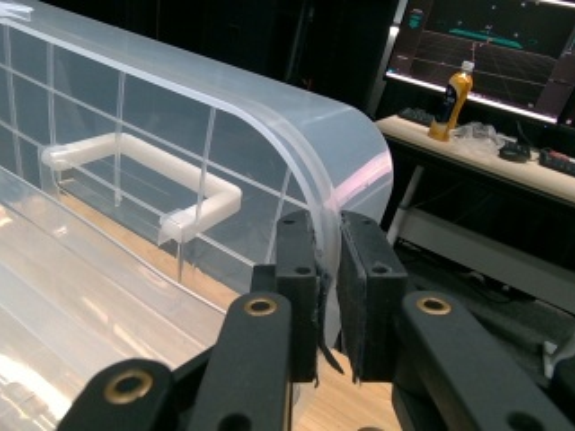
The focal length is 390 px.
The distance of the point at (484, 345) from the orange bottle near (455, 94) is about 1.21 m.
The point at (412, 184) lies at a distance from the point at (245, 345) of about 1.55 m.
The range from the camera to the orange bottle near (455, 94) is 1.12 m.
